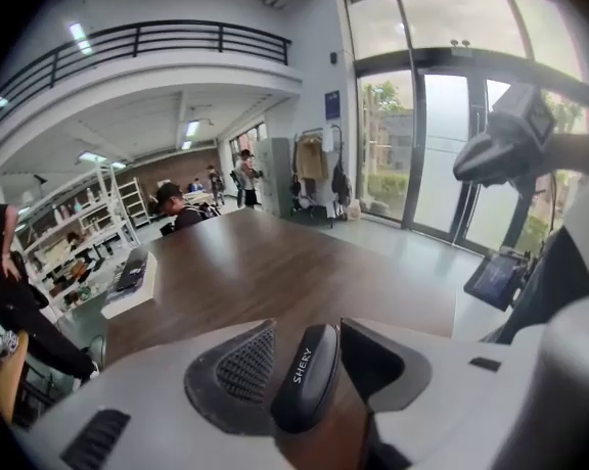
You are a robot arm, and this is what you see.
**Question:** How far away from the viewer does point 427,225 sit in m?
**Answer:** 1.93 meters.

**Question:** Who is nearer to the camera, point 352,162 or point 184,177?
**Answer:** Point 352,162.

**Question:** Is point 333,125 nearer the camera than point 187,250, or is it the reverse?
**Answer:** Point 187,250.

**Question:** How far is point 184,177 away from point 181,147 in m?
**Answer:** 1.20 meters.

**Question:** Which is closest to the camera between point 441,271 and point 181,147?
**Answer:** Point 441,271.

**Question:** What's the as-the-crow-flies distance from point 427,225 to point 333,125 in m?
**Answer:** 2.18 meters.

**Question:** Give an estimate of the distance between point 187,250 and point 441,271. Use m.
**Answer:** 2.26 meters.

